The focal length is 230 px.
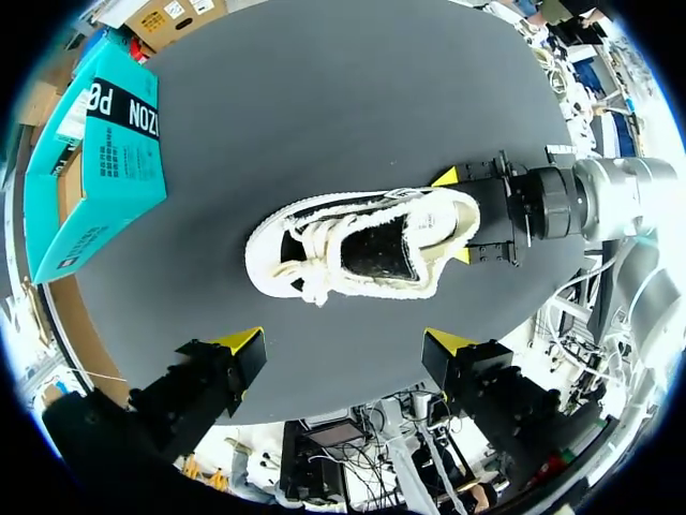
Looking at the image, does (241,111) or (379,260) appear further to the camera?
(241,111)

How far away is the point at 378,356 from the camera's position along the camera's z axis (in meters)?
0.301

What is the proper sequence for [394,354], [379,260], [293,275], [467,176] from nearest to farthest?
[379,260], [293,275], [467,176], [394,354]

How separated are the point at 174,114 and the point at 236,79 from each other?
0.341 feet

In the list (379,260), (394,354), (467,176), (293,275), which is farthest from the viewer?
(394,354)

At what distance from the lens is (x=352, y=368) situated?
0.300 meters

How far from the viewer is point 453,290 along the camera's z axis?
0.970 feet

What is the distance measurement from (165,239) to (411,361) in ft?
1.307

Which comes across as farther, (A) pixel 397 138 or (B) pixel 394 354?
(B) pixel 394 354

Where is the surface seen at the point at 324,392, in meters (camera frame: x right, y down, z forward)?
(-0.033, 0.215, 0.304)

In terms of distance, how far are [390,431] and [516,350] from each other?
129.0cm

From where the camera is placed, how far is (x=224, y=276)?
25.8cm

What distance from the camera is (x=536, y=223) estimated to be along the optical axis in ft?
0.553

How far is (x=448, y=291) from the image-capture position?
0.967 feet

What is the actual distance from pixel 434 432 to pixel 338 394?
1131 mm

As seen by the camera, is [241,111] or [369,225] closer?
[369,225]

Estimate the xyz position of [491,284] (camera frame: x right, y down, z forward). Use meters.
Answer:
(0.231, 0.050, 0.303)

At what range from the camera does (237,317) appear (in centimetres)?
26.8

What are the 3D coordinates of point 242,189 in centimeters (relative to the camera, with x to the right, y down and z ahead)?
(-12.2, -7.6, 24.3)

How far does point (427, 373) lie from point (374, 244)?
28.3 cm

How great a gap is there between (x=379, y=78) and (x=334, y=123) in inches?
3.80

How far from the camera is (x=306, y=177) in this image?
0.249 meters

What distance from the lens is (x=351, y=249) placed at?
17.6cm
